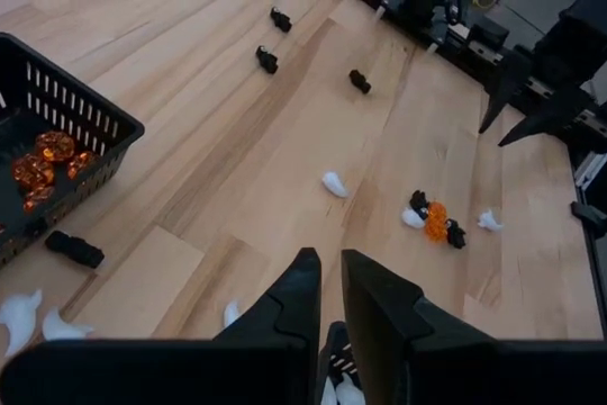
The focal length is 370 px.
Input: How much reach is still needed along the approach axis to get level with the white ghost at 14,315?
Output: Roughly 6.9cm.
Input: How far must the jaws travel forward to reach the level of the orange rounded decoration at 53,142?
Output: Roughly 15.7cm.
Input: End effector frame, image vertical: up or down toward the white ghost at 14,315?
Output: Down.
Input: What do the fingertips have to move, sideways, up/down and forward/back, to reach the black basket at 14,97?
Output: Left 21.7cm / up 4.1cm / forward 16.9cm.
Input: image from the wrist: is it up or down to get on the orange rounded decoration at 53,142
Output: Up.
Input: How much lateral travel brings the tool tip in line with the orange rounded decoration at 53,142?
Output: Left 18.8cm.
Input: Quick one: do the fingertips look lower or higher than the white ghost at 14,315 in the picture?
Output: Higher.
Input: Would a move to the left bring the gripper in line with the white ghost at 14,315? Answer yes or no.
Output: Yes.
